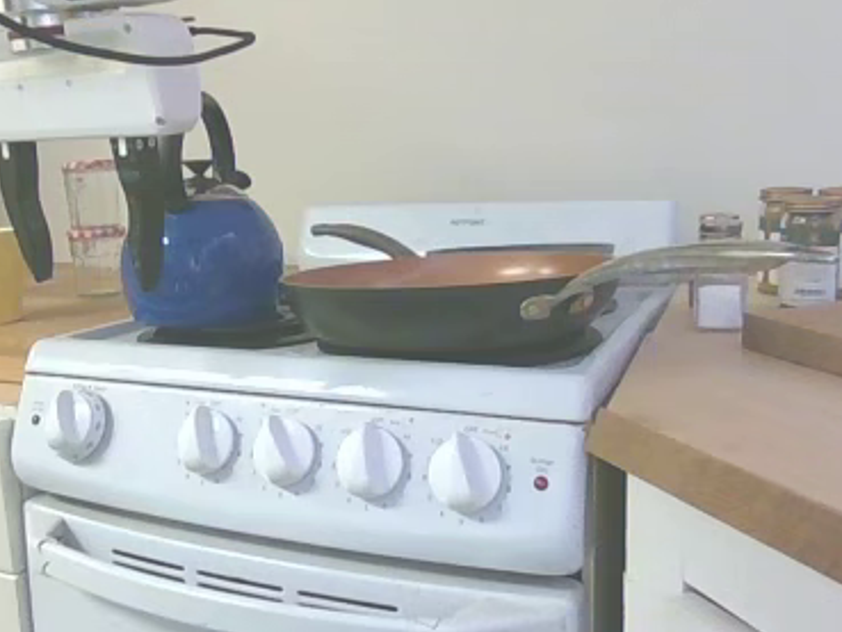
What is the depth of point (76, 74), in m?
0.562
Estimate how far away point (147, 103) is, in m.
0.537
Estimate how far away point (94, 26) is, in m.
0.535
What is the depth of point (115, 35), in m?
0.537
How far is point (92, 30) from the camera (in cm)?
54.0
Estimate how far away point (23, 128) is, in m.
0.597
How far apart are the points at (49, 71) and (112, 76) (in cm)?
5.7
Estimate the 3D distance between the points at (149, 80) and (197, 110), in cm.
3.7
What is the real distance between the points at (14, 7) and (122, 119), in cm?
9.2
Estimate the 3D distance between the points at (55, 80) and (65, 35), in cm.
3.0
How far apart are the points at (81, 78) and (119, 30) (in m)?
0.048
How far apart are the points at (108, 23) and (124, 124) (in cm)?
5.9
